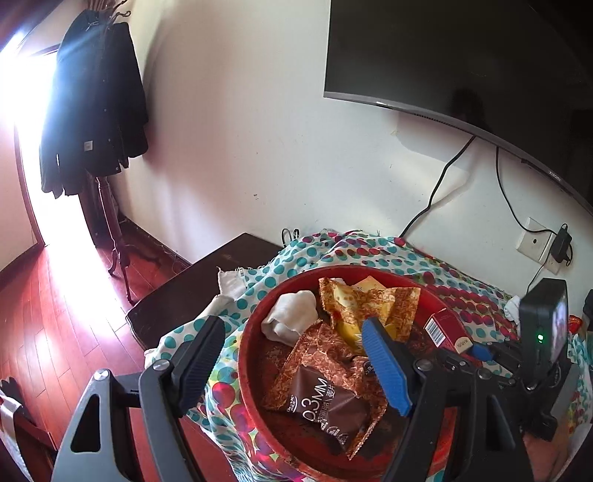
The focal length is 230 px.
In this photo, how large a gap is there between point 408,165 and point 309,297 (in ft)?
1.186

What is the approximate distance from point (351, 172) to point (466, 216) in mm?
289

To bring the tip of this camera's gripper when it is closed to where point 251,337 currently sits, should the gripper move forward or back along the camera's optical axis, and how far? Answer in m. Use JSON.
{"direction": "forward", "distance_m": 0.109}

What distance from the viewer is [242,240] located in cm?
73.2

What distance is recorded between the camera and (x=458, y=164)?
1.161 ft

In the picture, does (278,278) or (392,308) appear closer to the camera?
(392,308)

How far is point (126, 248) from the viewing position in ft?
3.381

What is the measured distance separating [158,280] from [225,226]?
64.0 cm

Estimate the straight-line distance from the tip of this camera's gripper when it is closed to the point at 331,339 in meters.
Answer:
0.114

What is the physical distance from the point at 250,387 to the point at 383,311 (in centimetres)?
17.1

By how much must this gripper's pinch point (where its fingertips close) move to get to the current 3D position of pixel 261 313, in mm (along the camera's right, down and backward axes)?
(-38, 35, -137)

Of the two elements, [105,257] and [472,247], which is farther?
[105,257]

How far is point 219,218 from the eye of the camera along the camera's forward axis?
2.741 ft

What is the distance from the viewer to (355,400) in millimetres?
161

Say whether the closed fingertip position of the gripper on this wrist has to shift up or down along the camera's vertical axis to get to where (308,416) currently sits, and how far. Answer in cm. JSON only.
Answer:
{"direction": "down", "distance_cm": 11.3}

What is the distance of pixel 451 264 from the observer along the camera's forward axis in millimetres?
453

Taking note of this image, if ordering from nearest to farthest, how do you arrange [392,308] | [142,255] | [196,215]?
[392,308]
[196,215]
[142,255]

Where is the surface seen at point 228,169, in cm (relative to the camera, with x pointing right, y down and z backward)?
(-21.3, -28.6, -69.9)

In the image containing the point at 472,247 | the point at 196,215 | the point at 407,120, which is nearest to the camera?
the point at 407,120

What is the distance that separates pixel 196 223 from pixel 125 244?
0.511m

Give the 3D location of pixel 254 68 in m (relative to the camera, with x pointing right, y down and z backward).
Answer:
(-0.108, -0.527, -0.473)

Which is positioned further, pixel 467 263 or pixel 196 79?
pixel 196 79

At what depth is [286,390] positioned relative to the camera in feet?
0.689

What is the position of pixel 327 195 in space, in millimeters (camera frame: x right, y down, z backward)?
(87, -152, -564)

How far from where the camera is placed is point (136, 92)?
0.642 metres

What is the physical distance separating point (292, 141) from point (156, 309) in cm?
53.8

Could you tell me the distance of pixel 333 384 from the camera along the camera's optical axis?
0.185 m
